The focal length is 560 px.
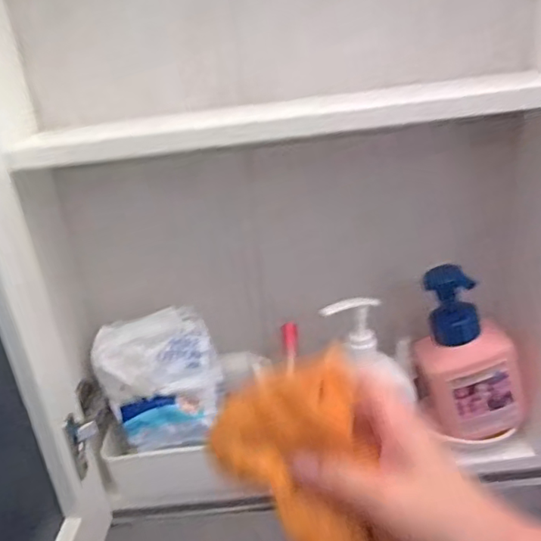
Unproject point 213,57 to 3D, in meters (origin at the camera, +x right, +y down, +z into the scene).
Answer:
(-0.053, -0.184, 0.537)

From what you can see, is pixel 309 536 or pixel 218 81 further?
pixel 218 81

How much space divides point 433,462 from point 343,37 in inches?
15.67

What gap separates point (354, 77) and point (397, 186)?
105 mm

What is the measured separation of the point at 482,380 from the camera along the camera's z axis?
529mm

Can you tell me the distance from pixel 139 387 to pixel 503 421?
35.4 centimetres

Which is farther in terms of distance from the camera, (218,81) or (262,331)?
(262,331)

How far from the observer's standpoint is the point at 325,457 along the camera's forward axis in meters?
0.295

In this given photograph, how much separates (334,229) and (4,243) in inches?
12.27

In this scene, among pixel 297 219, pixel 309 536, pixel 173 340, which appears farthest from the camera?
pixel 297 219

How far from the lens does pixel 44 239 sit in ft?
1.785

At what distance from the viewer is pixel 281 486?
0.976ft

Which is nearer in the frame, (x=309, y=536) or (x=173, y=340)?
(x=309, y=536)

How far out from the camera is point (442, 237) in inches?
22.42

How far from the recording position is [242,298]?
59.7 cm

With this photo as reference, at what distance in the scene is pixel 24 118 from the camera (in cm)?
51.1

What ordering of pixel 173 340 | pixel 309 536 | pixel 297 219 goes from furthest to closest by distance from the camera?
1. pixel 297 219
2. pixel 173 340
3. pixel 309 536

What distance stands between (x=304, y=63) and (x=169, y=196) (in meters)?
0.172

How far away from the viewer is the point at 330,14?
0.543m

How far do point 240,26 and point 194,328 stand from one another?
26.8 cm

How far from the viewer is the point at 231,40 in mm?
536

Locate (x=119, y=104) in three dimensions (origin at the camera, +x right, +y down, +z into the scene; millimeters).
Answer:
(-136, -143, 527)

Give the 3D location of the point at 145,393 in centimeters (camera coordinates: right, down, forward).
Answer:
(-11.9, 11.8, 51.4)
